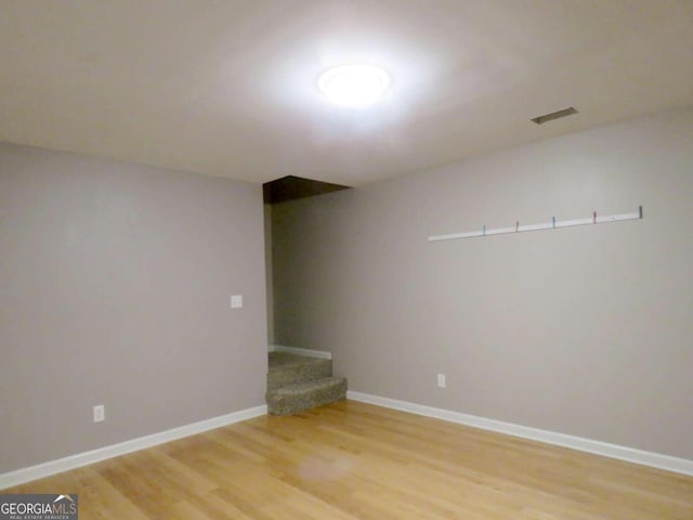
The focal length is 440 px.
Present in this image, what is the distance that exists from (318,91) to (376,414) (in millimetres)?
3041

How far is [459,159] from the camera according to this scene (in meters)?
3.84

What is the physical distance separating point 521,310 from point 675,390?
108 centimetres

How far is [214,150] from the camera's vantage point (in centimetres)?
333

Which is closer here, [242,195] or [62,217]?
[62,217]

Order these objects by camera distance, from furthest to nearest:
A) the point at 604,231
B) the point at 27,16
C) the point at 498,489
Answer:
the point at 604,231 > the point at 498,489 > the point at 27,16

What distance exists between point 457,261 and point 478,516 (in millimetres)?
2097

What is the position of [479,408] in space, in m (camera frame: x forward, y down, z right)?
(3.73, 1.27, 1.13)

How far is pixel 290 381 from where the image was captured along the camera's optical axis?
4.62 meters

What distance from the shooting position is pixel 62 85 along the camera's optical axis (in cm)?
220

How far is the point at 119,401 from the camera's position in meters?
3.39

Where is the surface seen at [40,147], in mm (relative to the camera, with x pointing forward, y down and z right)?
(3111, -798, -2177)

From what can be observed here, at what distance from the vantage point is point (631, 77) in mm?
2314

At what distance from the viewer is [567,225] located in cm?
324

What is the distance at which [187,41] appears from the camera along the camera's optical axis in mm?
1853

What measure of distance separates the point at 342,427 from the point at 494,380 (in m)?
1.36

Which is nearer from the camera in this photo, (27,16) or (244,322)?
(27,16)

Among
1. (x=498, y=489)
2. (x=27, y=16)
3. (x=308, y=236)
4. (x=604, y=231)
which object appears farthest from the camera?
(x=308, y=236)

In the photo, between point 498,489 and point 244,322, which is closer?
point 498,489

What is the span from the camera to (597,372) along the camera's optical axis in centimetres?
310

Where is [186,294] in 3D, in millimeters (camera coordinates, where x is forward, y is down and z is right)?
(3854, 301, -1408)

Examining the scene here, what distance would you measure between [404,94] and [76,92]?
5.73 ft

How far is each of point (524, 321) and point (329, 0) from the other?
9.09 feet
